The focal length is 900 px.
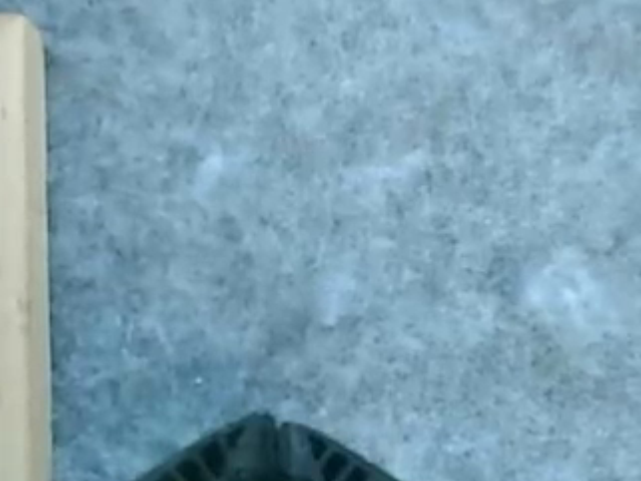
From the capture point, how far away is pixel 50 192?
147 mm

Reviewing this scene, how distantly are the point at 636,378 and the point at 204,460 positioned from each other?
66 mm

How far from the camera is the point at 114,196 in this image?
0.479 feet

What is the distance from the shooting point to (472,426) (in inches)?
5.28

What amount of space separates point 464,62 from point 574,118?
0.02 meters

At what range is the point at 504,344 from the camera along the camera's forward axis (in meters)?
0.14

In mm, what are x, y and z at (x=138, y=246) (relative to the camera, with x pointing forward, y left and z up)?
(144, 29, -1)

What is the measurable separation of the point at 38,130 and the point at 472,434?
3.24 inches

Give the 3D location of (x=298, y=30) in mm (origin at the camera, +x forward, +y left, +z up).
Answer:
(148, 4, 34)

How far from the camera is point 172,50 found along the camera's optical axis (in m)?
0.15

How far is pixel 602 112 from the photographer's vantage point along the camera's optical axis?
141mm

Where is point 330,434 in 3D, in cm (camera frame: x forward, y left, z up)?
(13.6, -0.2, -2.9)

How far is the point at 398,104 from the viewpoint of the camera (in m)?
0.14

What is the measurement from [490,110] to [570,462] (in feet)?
0.18

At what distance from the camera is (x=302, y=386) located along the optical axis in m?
0.14

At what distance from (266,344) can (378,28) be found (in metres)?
0.05

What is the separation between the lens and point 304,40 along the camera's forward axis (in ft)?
0.48

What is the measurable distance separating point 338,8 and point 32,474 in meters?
0.09
